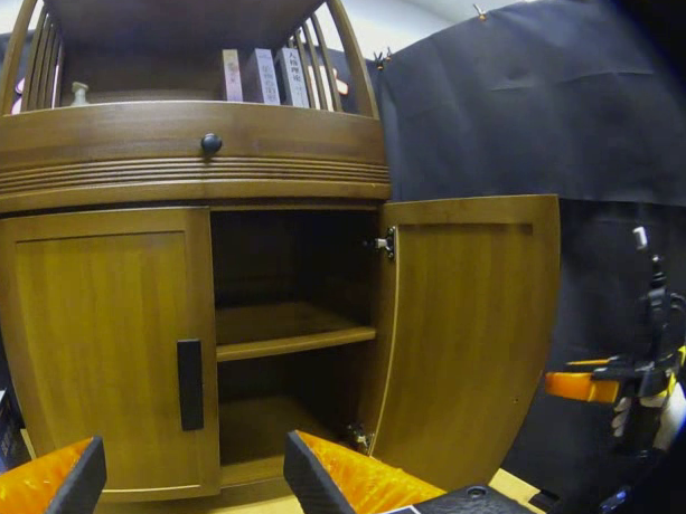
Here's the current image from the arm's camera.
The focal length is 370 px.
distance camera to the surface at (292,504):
51 centimetres.
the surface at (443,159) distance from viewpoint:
117 centimetres.
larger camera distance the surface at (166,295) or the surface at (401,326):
The surface at (401,326).
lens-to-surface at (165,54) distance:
65 centimetres.
